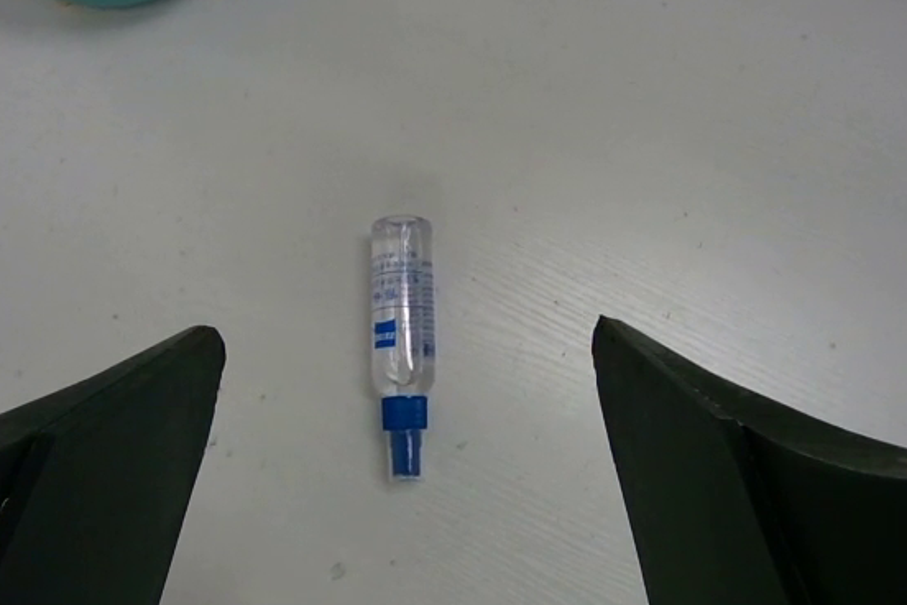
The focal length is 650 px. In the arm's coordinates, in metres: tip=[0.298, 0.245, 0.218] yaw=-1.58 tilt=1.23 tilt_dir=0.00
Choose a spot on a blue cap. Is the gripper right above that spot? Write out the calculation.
Blue cap: pixel (405, 413)
Where the gripper would land: (425, 417)
Offset right in the image ≈ -0.010 m
Offset up in the image ≈ 0.002 m
Image right, in the arm's axes = (cos(yaw), sin(yaw)) = (cos(-1.58), sin(-1.58)) = (-0.009, -1.000)
Image up, in the arm's axes = (-sin(yaw), cos(yaw)) = (1.000, -0.009)
Move = offset right × image right + offset up × image up = -0.010 × (-0.009, -1.000) + 0.002 × (1.000, -0.009) = (0.002, 0.010) m
New position = tip + move = (0.298, 0.245) + (0.002, 0.010) = (0.300, 0.255) m
Distance to move = √(0.002² + 0.010²) = 0.010 m
Lined up (within 0.02 m)? 0.010 < 0.02, so yes
